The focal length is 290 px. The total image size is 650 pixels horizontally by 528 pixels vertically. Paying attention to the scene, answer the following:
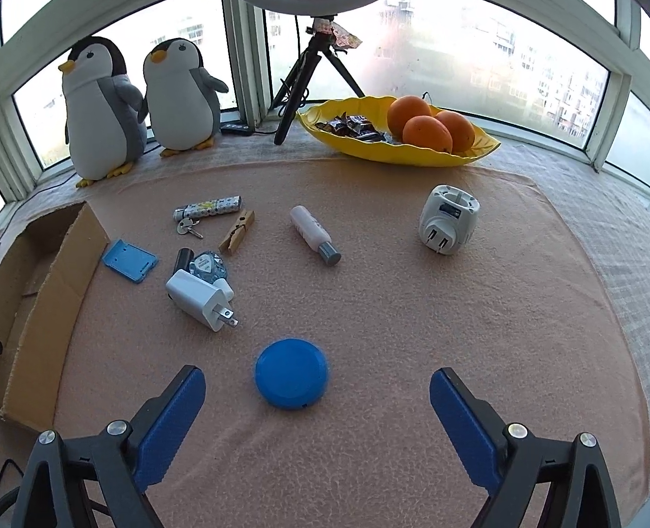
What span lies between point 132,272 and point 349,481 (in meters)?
0.273

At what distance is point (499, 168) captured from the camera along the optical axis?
39.9 centimetres

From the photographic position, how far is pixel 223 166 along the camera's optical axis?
14.76 inches

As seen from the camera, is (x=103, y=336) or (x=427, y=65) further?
(x=427, y=65)

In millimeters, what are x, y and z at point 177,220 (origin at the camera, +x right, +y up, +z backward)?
(-169, 53, -298)

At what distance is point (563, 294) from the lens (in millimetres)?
230

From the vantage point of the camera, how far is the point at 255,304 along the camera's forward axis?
229 millimetres

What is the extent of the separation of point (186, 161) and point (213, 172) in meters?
0.088

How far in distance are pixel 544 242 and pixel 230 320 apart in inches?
14.20

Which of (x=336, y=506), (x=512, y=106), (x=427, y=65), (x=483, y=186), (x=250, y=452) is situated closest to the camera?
(x=336, y=506)

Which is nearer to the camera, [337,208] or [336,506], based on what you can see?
[336,506]

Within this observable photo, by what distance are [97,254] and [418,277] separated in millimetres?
351

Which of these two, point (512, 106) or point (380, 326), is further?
point (512, 106)

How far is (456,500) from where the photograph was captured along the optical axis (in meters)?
0.123

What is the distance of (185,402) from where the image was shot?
83mm

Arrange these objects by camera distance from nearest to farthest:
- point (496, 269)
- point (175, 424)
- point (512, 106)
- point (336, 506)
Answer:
1. point (175, 424)
2. point (336, 506)
3. point (496, 269)
4. point (512, 106)

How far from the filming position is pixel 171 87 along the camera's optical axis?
0.345m

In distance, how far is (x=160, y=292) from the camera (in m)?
0.237

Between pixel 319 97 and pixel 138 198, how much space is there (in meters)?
0.379

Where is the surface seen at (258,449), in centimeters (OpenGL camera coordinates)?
(-4.2, -11.8, -15.2)

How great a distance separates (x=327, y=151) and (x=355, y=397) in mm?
343

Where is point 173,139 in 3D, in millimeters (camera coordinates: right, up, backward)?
(-256, 220, -408)

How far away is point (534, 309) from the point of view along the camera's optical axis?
0.220 m
